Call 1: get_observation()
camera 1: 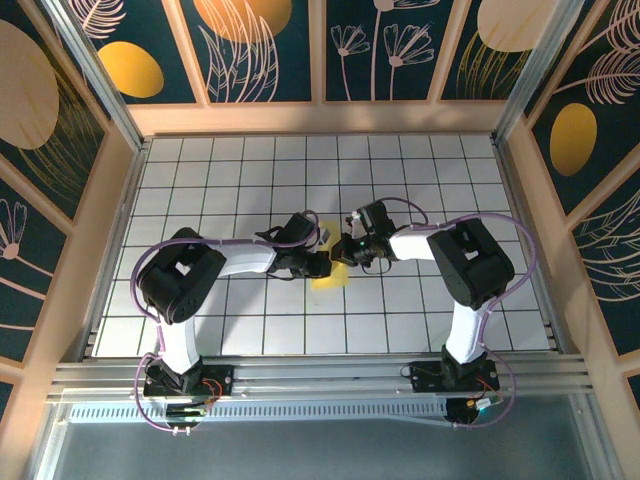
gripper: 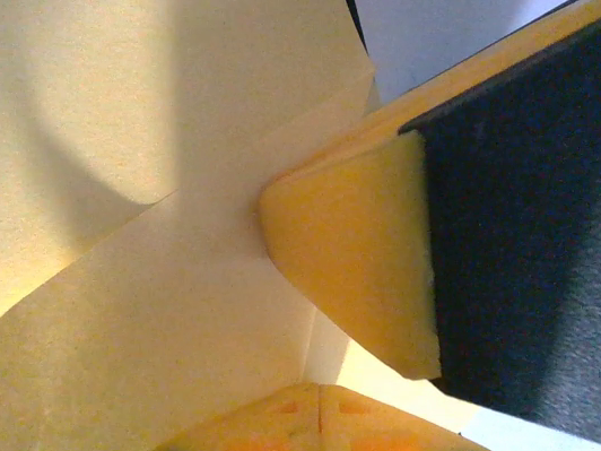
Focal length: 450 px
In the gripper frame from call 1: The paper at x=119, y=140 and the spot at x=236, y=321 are 4 centimetres apart.
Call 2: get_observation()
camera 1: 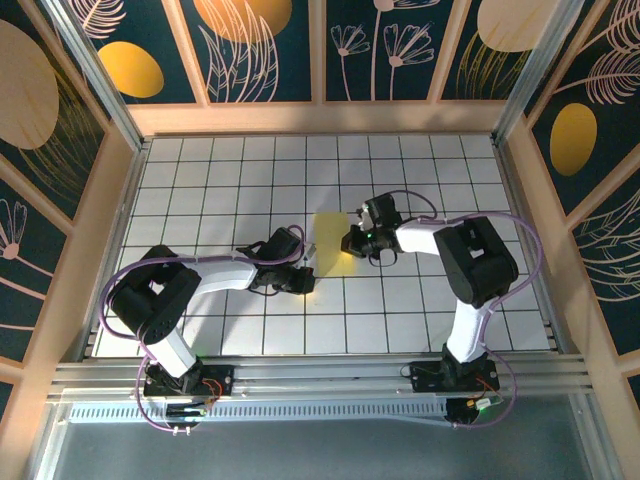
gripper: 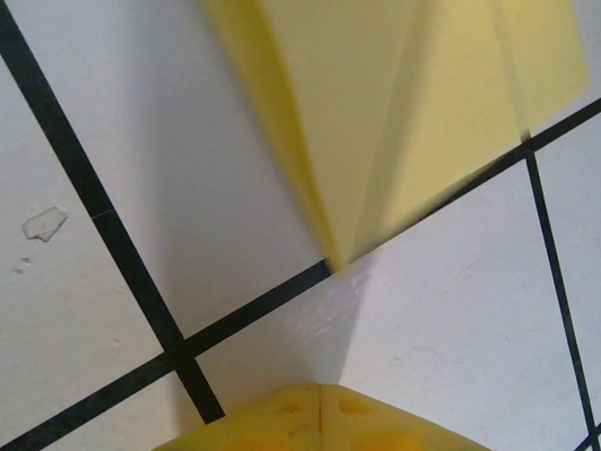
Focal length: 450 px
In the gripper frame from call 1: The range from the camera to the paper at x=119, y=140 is 7 centimetres.
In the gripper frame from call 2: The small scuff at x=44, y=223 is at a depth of 7 centimetres.
